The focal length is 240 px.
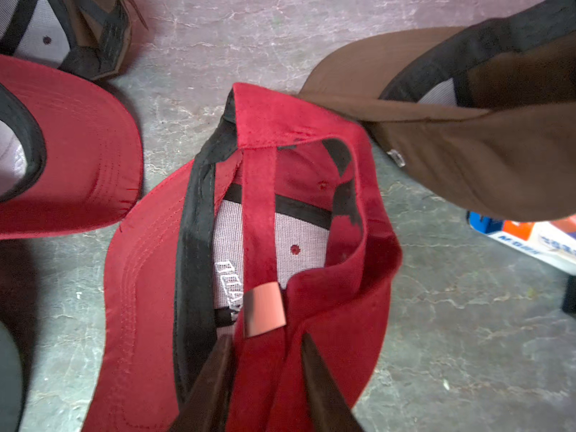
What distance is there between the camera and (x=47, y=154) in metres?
0.186

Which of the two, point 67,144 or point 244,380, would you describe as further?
point 67,144

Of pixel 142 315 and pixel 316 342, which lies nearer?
pixel 316 342

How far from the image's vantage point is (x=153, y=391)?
6.18 inches

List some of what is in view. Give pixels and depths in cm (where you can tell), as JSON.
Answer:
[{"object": "copper-coloured metal buckle", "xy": [264, 310]}, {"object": "red baseball cap", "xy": [149, 298], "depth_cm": 17.3}]

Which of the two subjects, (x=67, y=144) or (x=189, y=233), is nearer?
(x=189, y=233)

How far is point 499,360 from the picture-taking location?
19.8cm

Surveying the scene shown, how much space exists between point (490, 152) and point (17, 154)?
35.5 centimetres

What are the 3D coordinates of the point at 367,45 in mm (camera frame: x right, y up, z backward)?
(76, 154, -241)

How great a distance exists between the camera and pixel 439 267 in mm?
214

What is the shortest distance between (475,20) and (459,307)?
0.295 meters

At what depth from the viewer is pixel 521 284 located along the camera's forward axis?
214 mm

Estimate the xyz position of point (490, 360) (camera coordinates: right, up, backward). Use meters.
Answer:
(0.149, -0.100, -0.198)

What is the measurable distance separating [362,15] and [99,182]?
0.328 meters

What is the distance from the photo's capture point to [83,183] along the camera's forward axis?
0.191 m

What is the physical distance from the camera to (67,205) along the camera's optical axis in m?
0.176

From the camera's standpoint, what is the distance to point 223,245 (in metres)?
0.197

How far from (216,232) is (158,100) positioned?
0.156 meters
